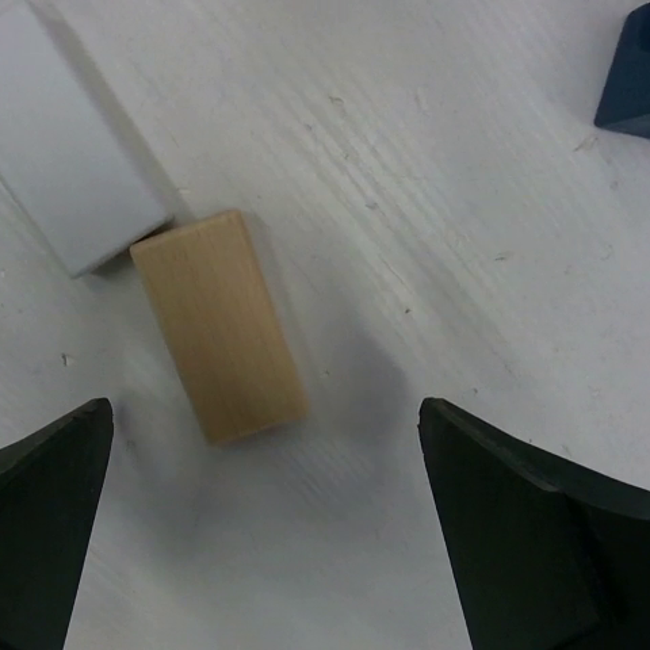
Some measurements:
**Question:** Suppose someone exchanges the positions of the white block at pixel (11, 84) and the small brown notched wooden block at pixel (203, 283); where would the white block at pixel (11, 84) sit relative to the small brown notched wooden block at pixel (203, 283) in the photo, right or left?
**Answer:** Right

**Question:** If the arm must approach the white block at pixel (11, 84) from the side without crossing over the small brown notched wooden block at pixel (203, 283) in the image, should it come from the right or left?
**Answer:** Left

